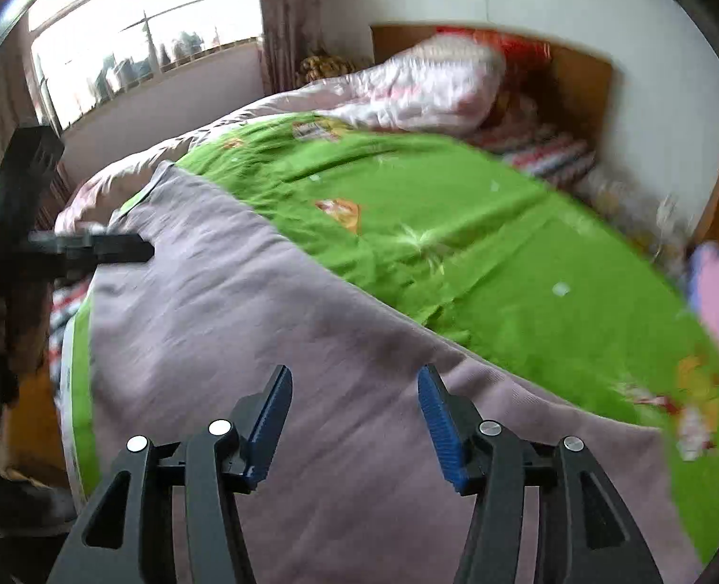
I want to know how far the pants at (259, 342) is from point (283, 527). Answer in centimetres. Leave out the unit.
9.4
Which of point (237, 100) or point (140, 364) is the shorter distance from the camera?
point (140, 364)
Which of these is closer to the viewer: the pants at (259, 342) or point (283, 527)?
point (283, 527)
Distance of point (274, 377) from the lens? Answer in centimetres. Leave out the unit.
10.0
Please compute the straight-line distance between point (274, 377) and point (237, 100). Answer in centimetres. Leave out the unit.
223.5
